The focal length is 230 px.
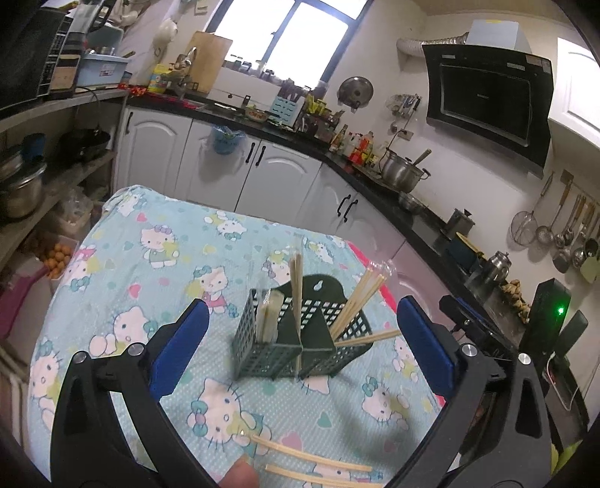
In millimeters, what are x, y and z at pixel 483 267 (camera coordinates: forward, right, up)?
(700, 731, -113)

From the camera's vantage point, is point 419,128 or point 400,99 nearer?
point 419,128

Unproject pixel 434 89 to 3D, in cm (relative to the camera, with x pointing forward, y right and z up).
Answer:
(104.0, 85.0, 94.4)

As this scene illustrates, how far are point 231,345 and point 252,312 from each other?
115 mm

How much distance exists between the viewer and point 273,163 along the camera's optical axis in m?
1.287

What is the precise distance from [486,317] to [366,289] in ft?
1.318

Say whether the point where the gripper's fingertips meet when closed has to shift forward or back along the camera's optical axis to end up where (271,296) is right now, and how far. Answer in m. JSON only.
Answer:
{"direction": "forward", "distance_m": 0.037}

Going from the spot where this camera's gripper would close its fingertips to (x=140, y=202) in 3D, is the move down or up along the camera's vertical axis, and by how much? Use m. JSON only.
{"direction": "up", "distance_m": 0.126}

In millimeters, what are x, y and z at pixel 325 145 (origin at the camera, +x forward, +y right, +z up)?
(1676, 198, 720)

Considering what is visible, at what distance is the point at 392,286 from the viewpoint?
0.757 meters

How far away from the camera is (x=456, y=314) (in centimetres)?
17.2

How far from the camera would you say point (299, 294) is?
27.5 centimetres

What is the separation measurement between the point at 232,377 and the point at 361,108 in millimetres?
2030

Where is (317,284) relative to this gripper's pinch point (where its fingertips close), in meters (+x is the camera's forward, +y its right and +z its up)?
(0.167, 0.023, -0.024)

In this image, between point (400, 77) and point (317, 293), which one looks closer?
point (317, 293)

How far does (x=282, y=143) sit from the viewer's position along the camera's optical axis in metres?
1.232

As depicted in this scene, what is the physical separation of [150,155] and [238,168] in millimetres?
530

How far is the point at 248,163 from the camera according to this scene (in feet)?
4.077

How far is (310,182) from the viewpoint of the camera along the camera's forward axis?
4.637 feet

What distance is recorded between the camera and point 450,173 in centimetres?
112.7

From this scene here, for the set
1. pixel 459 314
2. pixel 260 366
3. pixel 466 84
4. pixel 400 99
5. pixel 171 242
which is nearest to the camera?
pixel 459 314

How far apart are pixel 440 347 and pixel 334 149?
5.878 ft

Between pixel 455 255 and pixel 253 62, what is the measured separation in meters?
1.807

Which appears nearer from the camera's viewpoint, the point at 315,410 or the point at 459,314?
the point at 459,314

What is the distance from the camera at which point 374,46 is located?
1403 mm

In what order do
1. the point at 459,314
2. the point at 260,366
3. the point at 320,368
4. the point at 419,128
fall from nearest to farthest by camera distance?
the point at 459,314 → the point at 260,366 → the point at 320,368 → the point at 419,128

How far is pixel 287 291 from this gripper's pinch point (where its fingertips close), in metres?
0.162
